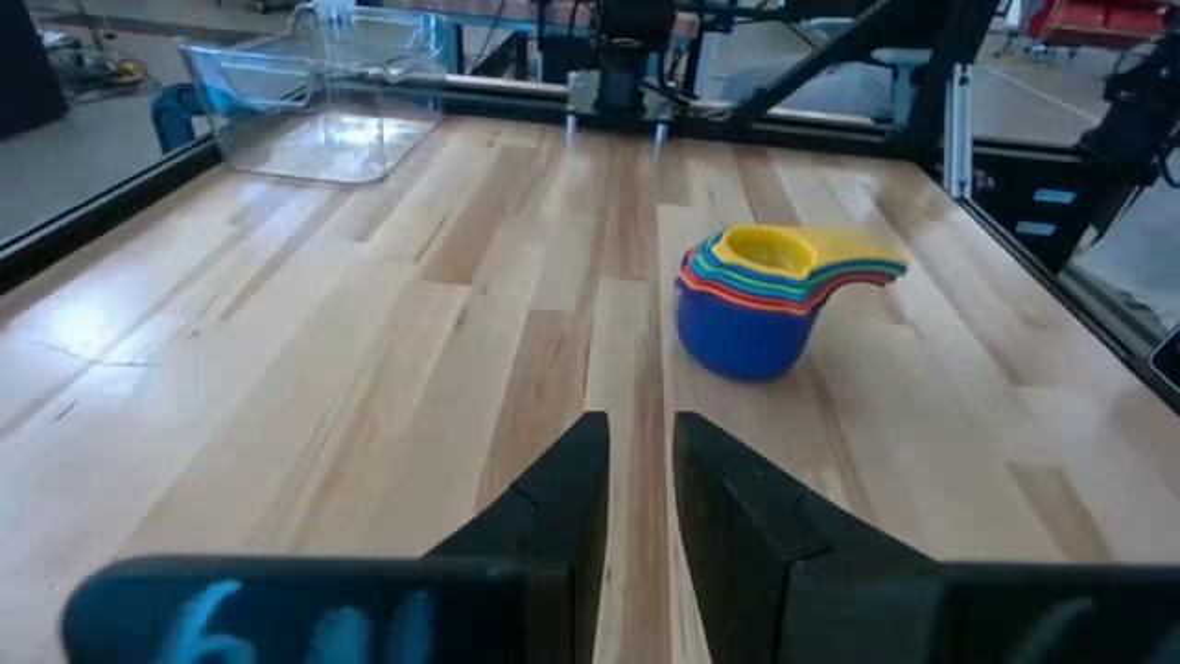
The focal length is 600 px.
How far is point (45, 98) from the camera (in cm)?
178.8
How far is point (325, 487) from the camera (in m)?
0.271
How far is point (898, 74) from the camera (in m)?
0.689
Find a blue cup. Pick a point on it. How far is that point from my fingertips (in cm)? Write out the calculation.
Where the fingertips would meet: at (649, 441), depth: about 11.0 cm
Blue cup: at (747, 342), depth: about 33.3 cm
Ahead = object depth - fingertip depth = 33.3 - 11.0 = 22.3 cm
Right of the fingertips: about 7.5 cm
Down from the fingertips: about -1.6 cm
Straight-line distance = sqrt(ahead^2 + right^2 + down^2) = sqrt(22.3^2 + 7.5^2 + (-1.6)^2) = 23.6 cm
